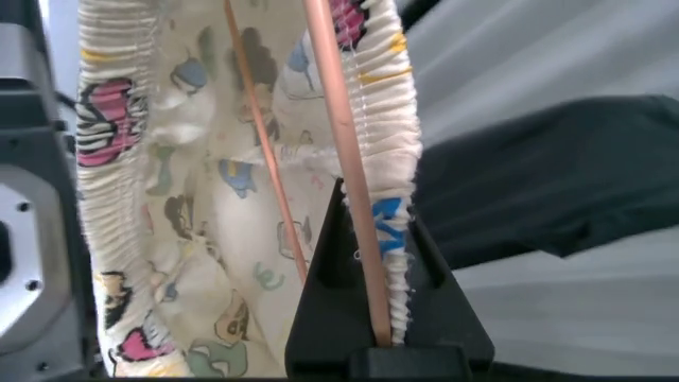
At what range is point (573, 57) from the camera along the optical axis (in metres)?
0.961

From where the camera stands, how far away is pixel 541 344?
3.621 feet

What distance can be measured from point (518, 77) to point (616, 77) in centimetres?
27.2

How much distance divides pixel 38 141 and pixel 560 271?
1.225 m

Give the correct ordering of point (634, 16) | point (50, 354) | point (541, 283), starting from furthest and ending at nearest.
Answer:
point (541, 283)
point (634, 16)
point (50, 354)

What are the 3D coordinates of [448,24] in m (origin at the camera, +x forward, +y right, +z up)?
(1.287, 0.412, 0.622)

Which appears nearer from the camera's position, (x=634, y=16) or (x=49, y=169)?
(x=49, y=169)

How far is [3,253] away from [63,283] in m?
0.044

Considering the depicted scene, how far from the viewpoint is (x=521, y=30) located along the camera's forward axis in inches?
42.29

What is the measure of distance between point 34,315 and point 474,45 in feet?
4.367

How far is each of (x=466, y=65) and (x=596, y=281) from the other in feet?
2.681

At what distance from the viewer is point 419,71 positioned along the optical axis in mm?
1383

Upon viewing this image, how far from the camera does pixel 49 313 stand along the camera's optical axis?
0.834 feet

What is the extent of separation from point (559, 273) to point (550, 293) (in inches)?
3.12

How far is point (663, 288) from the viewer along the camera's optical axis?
0.836 metres

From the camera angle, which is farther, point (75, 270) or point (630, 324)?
point (630, 324)

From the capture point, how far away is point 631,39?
2.786 feet

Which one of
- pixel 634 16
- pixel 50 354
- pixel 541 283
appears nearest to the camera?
pixel 50 354

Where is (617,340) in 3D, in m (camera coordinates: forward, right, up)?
(0.930, 0.769, -0.417)

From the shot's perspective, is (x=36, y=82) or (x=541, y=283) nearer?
(x=36, y=82)

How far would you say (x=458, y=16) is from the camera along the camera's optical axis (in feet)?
4.083

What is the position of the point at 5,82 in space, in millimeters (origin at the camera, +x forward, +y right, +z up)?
(262, -260, 83)

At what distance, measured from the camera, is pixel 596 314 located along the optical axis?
0.968 meters
